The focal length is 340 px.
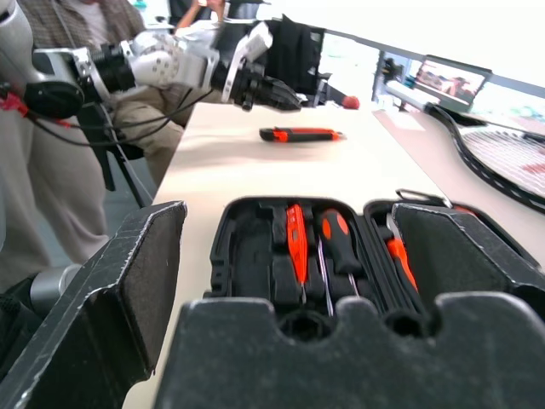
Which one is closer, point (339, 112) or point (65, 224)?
point (339, 112)

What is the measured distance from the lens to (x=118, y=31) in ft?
4.22

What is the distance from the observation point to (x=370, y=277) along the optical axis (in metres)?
0.28

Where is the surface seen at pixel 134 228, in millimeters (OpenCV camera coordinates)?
(-29, 6, 72)

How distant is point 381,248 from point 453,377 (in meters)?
0.28

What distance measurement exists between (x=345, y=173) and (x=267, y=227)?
0.636 ft

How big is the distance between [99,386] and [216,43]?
19.13 inches

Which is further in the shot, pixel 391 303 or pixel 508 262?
pixel 391 303

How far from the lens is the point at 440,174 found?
0.51 m

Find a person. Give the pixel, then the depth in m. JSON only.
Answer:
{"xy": [60, 35], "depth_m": 1.068}

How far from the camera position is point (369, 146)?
1.906ft

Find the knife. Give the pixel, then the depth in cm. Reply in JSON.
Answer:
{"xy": [302, 133], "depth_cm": 57.2}

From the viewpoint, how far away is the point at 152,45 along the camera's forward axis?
41.5 cm

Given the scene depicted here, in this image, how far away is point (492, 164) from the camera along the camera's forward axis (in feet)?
1.75

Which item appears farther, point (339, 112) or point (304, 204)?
point (339, 112)

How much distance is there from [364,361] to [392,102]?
916 millimetres

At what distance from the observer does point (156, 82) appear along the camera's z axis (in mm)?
434

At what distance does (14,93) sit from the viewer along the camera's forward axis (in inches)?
14.23

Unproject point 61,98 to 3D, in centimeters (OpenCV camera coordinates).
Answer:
(-23.7, -11.9, 38.1)
